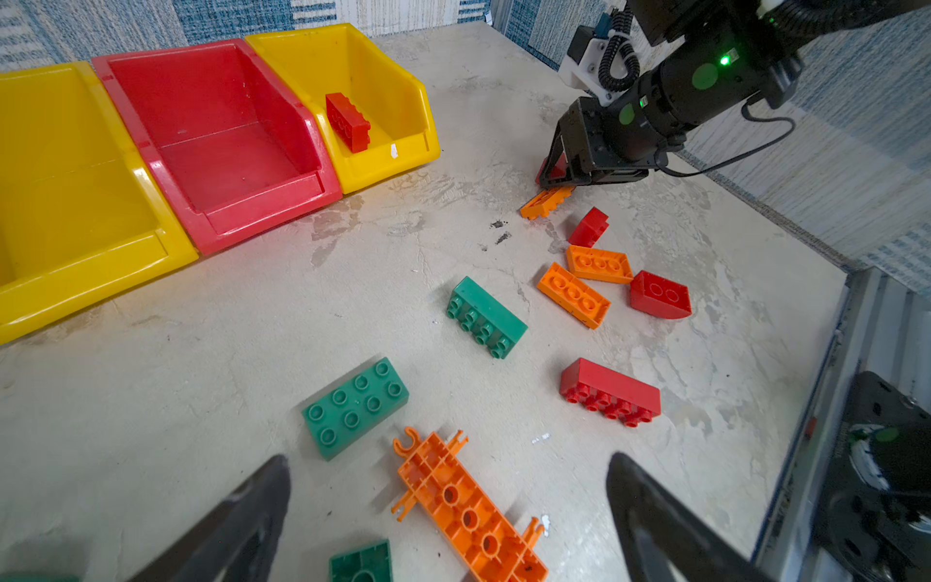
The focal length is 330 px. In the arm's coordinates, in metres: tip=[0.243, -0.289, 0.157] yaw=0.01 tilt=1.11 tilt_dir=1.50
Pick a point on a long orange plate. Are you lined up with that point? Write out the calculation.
Long orange plate: at (469, 515)
Going straight down, the gripper lands at: (412, 504)
Error right in the picture ~ 0.035 m
Error up in the picture ~ -0.005 m
Picture right, in the arm's axes = (cos(yaw), sin(yaw)) = (cos(0.01), sin(0.01)) = (1.000, 0.010)
Picture up, in the arm's axes = (-sin(yaw), cos(yaw)) = (-0.010, 1.000)
Move = error right * picture right + error up * picture up = 0.035 * (1.000, 0.010) + (-0.005) * (-0.010, 1.000) = (0.035, -0.005) m
New position = tip + move = (0.243, -0.289) + (0.035, -0.005) = (0.278, -0.294) m
Distance to move = sqrt(0.035**2 + (-0.005)**2) = 0.035 m
Lined up (within 0.02 m)? 0.035 >= 0.02, so no
